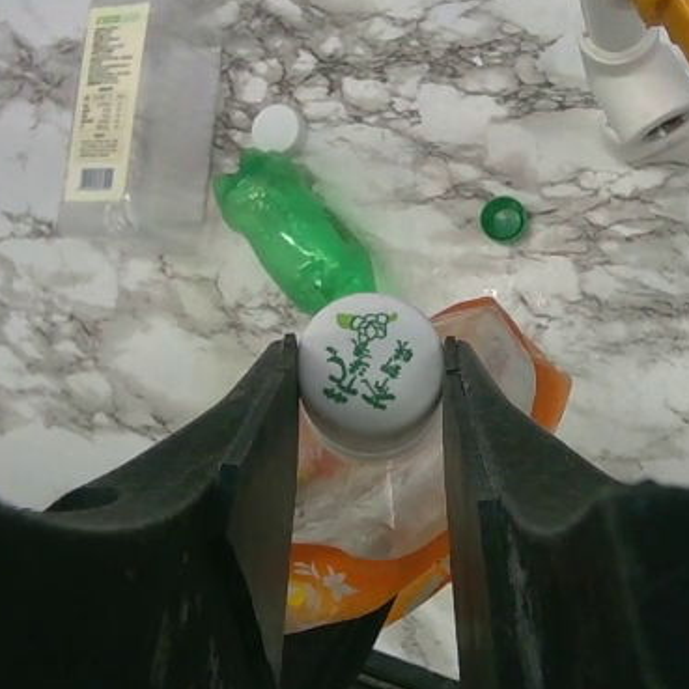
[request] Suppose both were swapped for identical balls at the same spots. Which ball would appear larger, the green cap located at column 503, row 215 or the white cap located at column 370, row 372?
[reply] the white cap
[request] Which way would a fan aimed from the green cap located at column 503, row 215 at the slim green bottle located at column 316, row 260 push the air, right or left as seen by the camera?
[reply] left
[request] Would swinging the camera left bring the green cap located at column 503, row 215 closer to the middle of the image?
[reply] no
